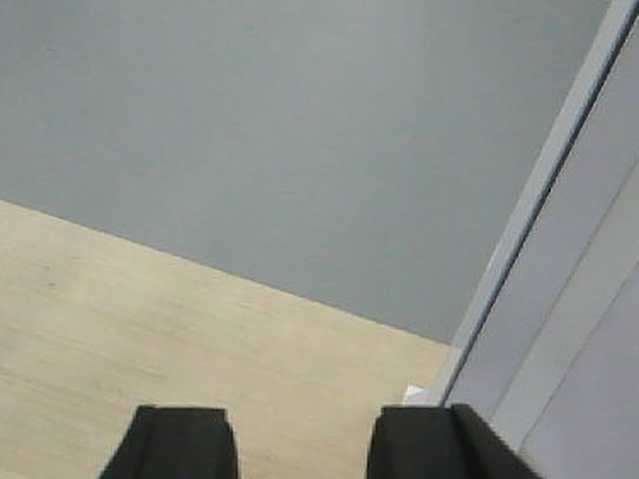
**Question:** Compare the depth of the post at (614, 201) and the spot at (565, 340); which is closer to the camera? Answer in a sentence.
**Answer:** Between the post at (614, 201) and the spot at (565, 340), the one more in the foreground is the post at (614, 201).

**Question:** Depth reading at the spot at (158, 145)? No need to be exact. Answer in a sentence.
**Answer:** The camera is separated from the spot at (158, 145) by 1677 mm.

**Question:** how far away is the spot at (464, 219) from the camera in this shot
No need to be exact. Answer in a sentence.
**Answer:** The image puts the spot at (464, 219) at a depth of 1668 mm.

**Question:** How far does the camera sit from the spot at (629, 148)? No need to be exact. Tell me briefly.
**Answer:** The depth of the spot at (629, 148) is 427 mm.

